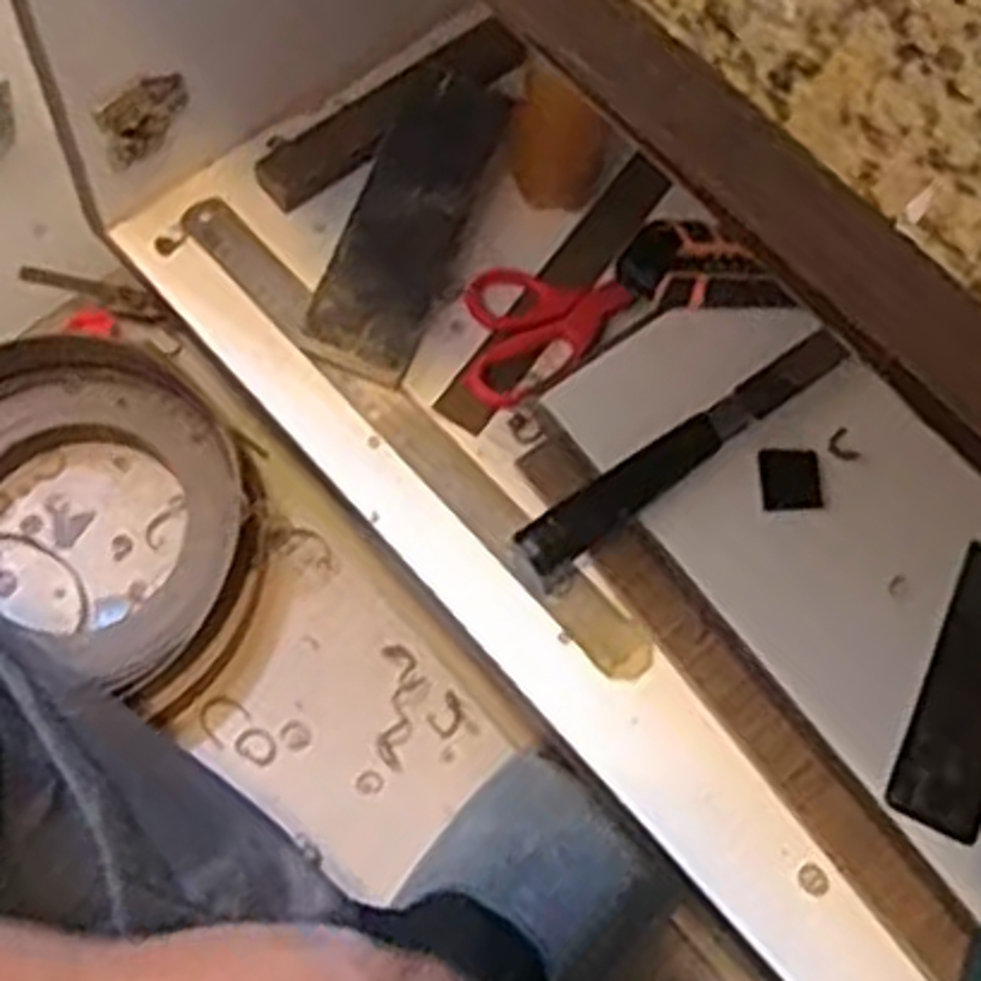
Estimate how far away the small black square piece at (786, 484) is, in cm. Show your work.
Endpoints: (759, 480), (822, 480)
True size ~ 3.0 cm
Apparent size = 822 - 759 = 63 px
Focal length ~ 1390 px
Distance = focal length * true size / apparent size = 1390 * 3.0 / 63 = 66.2 cm
